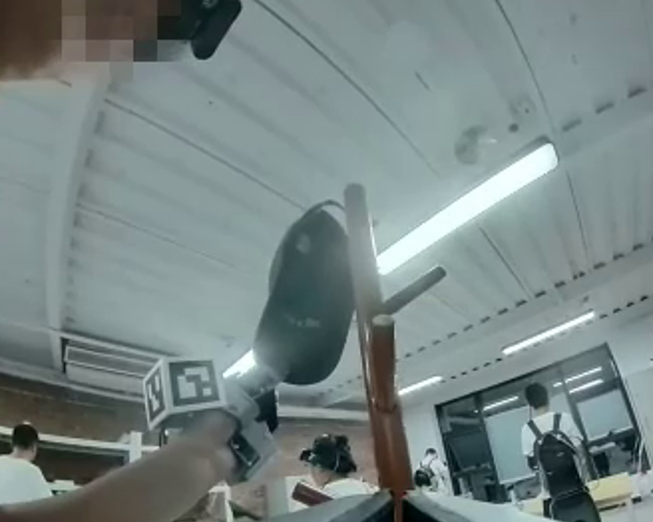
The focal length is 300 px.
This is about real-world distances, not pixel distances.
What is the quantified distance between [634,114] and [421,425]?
5471 millimetres

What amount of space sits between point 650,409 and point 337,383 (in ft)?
15.560

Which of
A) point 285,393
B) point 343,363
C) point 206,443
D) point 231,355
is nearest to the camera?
point 206,443

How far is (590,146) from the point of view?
1316 mm

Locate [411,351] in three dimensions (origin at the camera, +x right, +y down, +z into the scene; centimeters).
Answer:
(112.9, 120.7, 382.2)

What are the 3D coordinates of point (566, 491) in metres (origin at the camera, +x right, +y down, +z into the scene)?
(1.427, 1.339, 1.079)

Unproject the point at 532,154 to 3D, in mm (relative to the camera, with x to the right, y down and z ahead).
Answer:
(910, -552, 1215)

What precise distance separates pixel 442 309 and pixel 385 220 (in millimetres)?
1494

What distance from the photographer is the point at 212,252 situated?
2198 millimetres

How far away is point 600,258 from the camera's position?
2.351 metres

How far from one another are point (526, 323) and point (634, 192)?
2.183 m

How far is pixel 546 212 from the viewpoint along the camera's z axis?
1.963m

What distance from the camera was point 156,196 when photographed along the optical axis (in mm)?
1815

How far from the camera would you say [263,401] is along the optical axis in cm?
37.1

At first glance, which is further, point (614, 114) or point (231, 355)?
point (231, 355)

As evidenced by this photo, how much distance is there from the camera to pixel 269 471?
143.49 inches

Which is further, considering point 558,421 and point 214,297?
point 214,297

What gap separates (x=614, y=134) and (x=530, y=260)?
4.679 ft

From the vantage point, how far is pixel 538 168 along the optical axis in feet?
4.161

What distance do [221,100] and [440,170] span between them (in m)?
1.216

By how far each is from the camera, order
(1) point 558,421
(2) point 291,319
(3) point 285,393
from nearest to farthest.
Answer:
(2) point 291,319
(1) point 558,421
(3) point 285,393

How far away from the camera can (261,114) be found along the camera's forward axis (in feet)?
4.977
